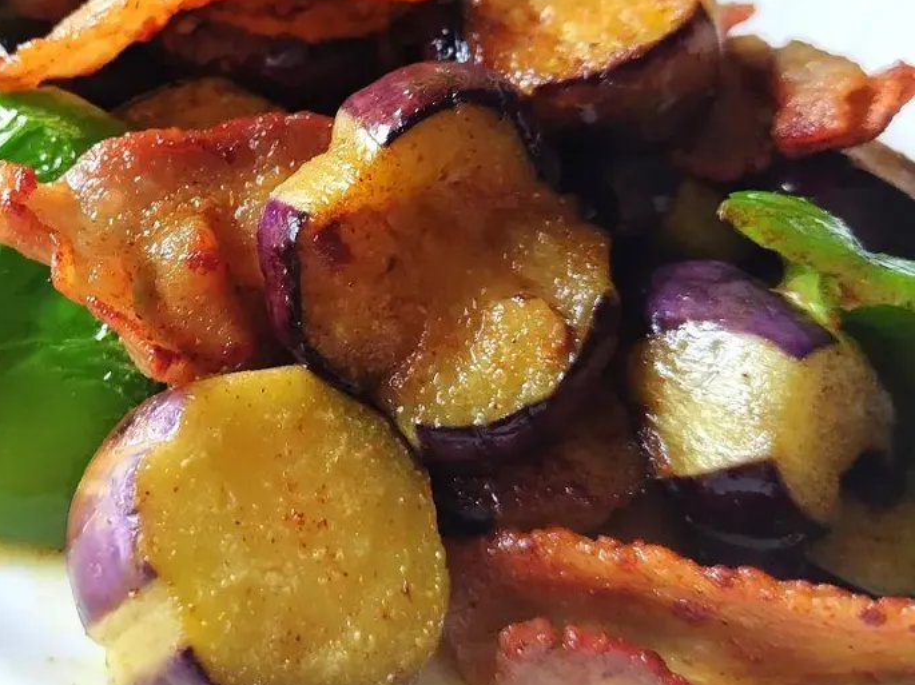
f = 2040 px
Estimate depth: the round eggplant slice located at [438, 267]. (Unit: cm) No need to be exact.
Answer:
22 centimeters
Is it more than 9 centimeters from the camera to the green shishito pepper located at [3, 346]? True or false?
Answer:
true
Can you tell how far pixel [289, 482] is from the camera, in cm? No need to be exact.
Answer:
21 centimeters
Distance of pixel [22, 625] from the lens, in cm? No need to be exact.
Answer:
22 centimeters
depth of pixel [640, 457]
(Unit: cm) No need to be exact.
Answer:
23 centimeters
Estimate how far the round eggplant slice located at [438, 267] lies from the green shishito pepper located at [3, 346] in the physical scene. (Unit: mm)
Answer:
50 millimeters
